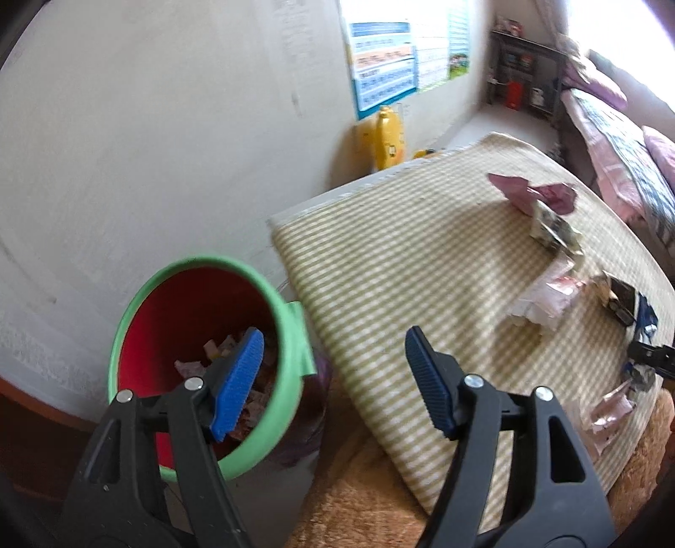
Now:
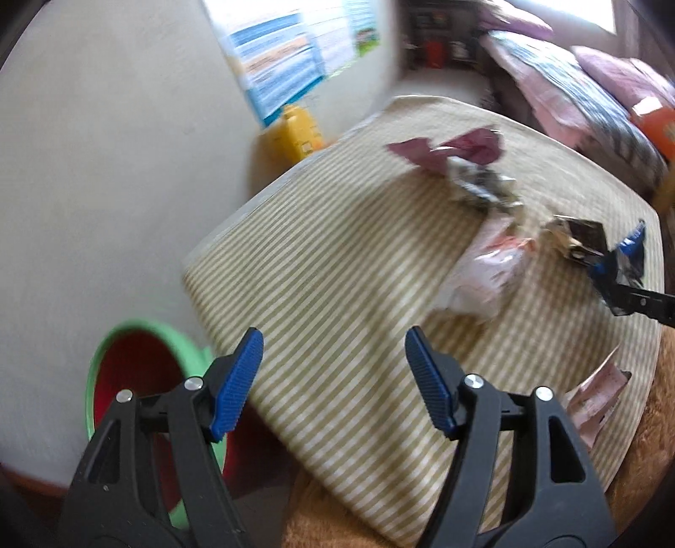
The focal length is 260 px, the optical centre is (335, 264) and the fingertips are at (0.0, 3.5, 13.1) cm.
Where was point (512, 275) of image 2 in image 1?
[569, 305]
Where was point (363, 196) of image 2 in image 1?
[460, 210]
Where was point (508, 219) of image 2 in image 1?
[570, 263]
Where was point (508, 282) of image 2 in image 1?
[566, 309]
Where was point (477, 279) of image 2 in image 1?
[547, 299]
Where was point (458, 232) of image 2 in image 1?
[531, 263]
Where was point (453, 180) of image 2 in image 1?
[538, 220]
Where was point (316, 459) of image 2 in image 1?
[390, 425]
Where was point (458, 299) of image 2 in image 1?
[531, 311]
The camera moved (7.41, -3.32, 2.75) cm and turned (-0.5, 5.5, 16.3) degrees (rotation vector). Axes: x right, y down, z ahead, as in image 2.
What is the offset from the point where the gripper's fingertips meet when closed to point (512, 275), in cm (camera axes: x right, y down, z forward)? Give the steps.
Match in image 1: (569, 305)
Lens distortion: too large to triangulate
Depth ≈ 16.2 cm
Right of the camera ≈ 13.3 cm
Down from the camera ≈ 0.8 cm
Offset = (right, down, depth) - fingertips = (13.3, 0.8, 16.2) - (0.0, 3.5, 13.1) = (13.3, -2.7, 3.1) cm
If I closed now, would that point be between the fingertips? no
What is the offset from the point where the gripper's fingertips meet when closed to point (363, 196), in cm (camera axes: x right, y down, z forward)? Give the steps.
Match in image 1: (460, 210)
Lens distortion: too large to triangulate
Depth ≈ 28.4 cm
Right of the camera ≈ 3.1 cm
Down from the camera ≈ -7.7 cm
Offset = (right, down, depth) - fingertips = (3.1, -7.7, 28.4) - (0.0, 3.5, 13.1) = (3.1, -11.2, 15.3) cm
If I closed now, would that point be between the fingertips? no
